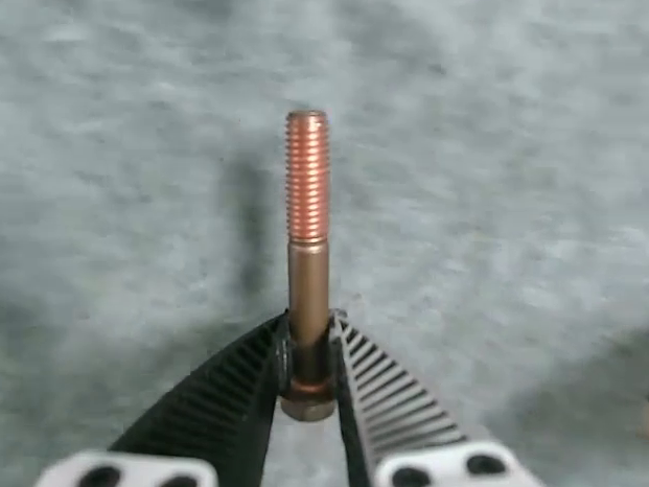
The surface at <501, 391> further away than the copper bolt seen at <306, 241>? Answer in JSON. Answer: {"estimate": true}
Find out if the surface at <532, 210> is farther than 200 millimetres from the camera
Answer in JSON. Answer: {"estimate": false}
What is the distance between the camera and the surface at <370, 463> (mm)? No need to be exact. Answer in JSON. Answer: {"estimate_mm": 75}
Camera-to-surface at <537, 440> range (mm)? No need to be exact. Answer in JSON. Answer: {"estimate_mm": 173}
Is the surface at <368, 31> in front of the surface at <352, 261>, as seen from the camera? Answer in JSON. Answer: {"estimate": true}
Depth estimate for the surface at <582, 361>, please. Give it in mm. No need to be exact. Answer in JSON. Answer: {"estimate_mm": 159}
